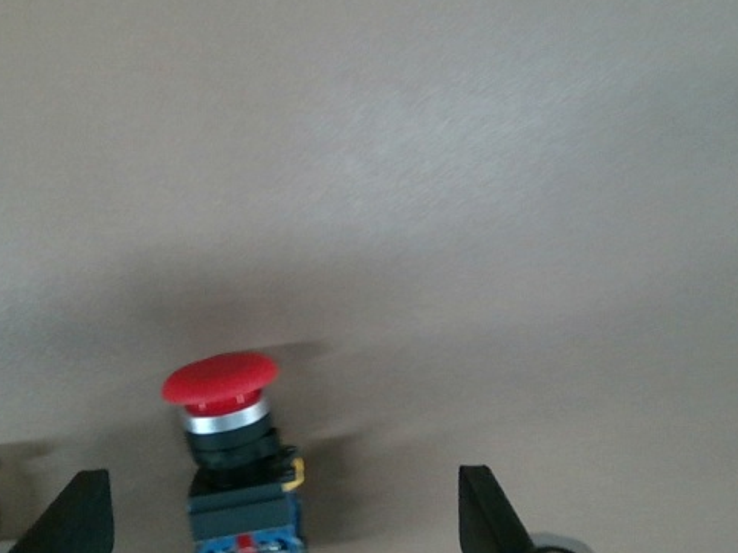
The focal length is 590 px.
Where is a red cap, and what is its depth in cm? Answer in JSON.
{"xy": [220, 384], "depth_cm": 19.4}
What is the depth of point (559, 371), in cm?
21.9
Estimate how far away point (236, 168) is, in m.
0.214
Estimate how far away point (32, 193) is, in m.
0.215
